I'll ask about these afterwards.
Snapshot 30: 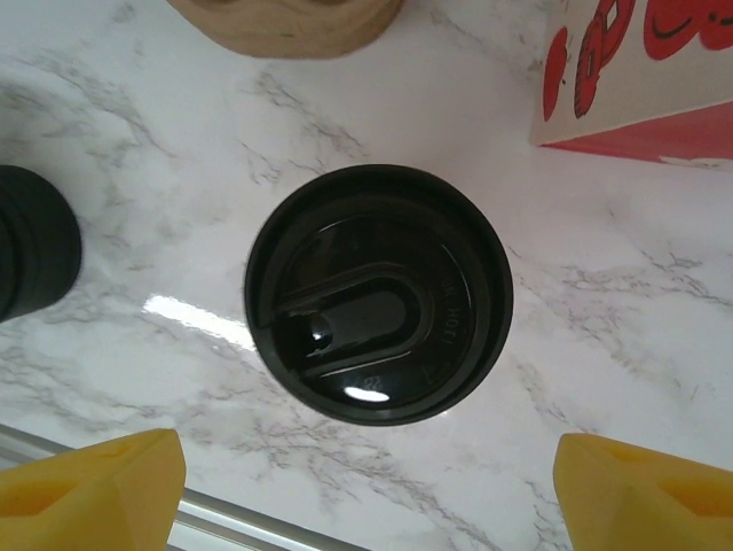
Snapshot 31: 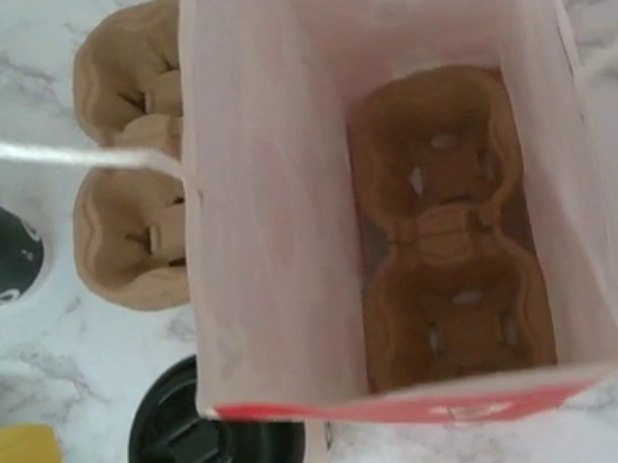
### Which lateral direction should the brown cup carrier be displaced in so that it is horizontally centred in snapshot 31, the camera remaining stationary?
Left

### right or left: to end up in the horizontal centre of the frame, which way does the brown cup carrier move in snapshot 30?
Right

